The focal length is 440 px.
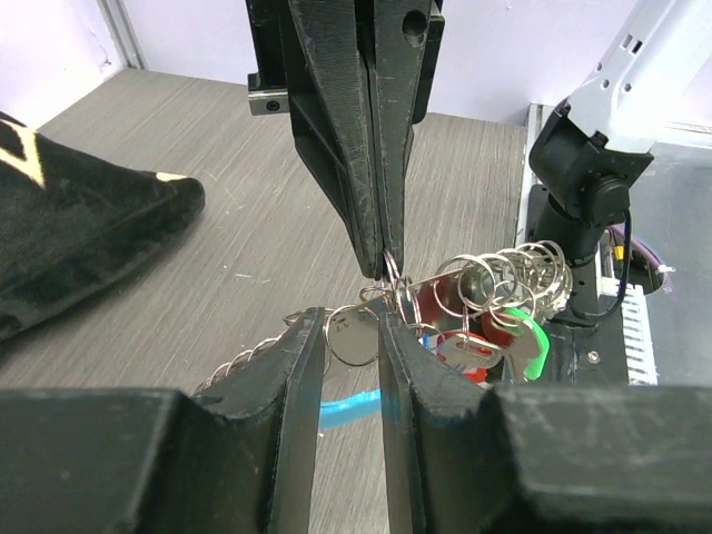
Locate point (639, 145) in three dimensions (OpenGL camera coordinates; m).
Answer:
(0.220, 0.096, -0.336)

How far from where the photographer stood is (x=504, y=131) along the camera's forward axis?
62.9 centimetres

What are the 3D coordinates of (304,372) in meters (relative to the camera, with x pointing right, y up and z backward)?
(-0.011, -0.022, -0.094)

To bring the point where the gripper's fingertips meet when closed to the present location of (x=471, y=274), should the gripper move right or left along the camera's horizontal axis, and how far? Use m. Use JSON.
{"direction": "right", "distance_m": 0.049}

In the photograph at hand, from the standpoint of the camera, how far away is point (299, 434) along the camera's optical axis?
0.285ft

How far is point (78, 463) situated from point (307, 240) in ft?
1.516

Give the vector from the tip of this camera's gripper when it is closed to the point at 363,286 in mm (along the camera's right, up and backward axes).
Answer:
(9, -1, -297)

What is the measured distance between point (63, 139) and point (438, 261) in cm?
57.3

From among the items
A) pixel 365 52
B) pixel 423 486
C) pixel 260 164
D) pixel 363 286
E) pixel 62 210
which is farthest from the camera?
pixel 260 164

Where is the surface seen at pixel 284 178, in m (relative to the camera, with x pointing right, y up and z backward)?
(-0.094, 0.117, -0.566)

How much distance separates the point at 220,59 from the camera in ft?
2.526

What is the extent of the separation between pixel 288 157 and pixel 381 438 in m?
0.397

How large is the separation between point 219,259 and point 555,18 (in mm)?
543

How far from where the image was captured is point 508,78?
2.162 ft

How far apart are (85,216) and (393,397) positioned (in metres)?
0.390

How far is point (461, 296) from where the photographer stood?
0.177m

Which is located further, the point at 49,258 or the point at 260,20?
the point at 49,258

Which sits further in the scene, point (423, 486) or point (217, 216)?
point (217, 216)

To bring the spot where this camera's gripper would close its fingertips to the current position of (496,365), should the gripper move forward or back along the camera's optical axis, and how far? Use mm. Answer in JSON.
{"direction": "forward", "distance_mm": 48}

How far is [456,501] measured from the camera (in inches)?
2.00

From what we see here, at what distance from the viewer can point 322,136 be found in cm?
15.7

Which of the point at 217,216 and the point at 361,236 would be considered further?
the point at 217,216

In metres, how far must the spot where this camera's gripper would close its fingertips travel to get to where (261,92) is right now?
0.104

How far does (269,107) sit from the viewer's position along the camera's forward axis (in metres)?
0.188

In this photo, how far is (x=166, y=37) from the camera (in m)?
0.771

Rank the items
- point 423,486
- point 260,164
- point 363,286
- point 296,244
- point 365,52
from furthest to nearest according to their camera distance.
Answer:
point 260,164, point 296,244, point 363,286, point 365,52, point 423,486

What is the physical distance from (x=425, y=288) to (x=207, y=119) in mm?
600
